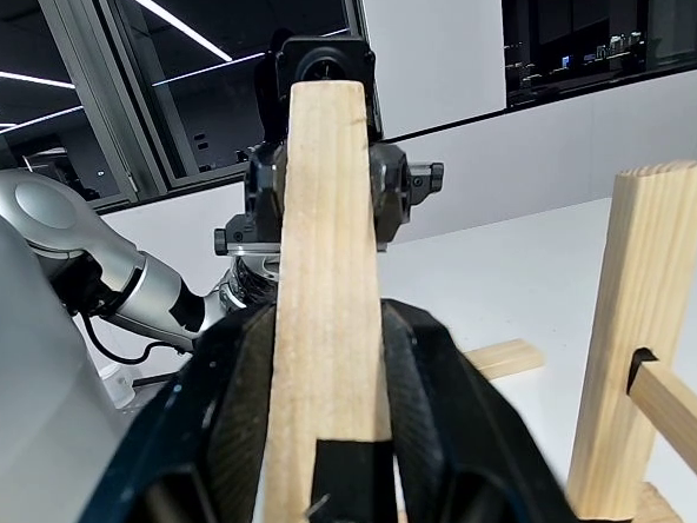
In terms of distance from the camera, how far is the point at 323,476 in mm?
73

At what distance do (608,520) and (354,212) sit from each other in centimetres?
25.5

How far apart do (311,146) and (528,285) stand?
20.55 inches

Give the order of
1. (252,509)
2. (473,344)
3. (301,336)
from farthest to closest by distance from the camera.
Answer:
(473,344), (301,336), (252,509)

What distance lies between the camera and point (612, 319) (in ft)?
0.588

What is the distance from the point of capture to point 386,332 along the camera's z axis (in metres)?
0.089

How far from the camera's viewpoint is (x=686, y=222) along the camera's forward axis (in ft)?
0.526

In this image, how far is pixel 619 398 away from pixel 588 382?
17mm

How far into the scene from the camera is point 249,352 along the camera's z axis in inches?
2.78

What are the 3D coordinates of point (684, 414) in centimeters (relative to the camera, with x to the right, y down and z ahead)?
(15.2, 6.9, 15.7)

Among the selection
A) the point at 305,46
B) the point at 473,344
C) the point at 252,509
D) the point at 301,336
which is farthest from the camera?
the point at 473,344

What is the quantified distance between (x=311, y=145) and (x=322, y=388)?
8.8cm

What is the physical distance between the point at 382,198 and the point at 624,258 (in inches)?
4.90

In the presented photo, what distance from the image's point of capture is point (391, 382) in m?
0.081

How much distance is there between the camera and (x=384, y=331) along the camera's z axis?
92 mm

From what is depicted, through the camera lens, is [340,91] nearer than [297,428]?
No

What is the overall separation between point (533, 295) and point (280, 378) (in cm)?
53.1

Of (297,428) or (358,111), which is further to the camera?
(358,111)

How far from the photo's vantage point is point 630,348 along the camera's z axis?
0.181 metres

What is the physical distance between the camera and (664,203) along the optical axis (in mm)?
159

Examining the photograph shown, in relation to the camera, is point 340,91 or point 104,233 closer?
point 340,91

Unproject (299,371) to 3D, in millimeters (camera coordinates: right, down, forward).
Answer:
(-12, 27, 87)

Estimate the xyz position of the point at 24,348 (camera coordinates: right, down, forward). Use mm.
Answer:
(-216, 58, 231)
